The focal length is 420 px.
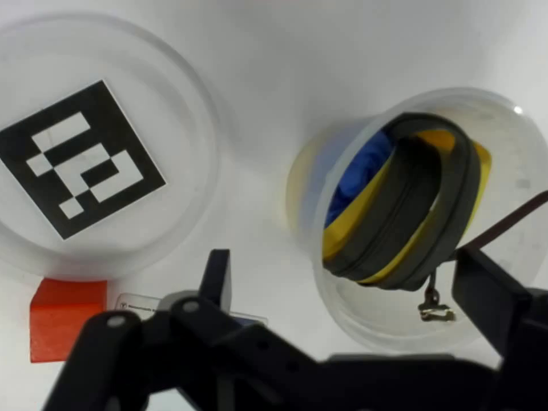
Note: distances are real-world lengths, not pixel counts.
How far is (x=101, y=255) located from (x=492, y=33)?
9.76 inches

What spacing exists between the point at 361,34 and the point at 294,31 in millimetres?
37

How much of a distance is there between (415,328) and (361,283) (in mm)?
32

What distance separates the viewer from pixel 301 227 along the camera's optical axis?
0.223 metres

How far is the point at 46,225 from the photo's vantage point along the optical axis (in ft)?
0.642

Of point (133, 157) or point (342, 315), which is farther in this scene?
point (133, 157)

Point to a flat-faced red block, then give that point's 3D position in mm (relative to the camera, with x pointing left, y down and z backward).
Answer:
(63, 321), at (92, 51, -180)

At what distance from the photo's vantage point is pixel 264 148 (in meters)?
0.219

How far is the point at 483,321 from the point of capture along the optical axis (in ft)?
0.463

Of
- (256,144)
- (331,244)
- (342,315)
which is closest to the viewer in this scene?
(342,315)

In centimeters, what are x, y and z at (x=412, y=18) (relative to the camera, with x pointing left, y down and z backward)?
(-7.5, -10.0, -22.7)

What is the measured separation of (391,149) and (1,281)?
19.2 cm

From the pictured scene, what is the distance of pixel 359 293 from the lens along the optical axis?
8.14 inches

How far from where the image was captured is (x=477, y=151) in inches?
7.18

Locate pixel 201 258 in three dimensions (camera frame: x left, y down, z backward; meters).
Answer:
(0.039, 0.029, -0.224)

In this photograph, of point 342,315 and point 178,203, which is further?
point 178,203

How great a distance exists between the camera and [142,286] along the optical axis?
21.8cm

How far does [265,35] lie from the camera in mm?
206
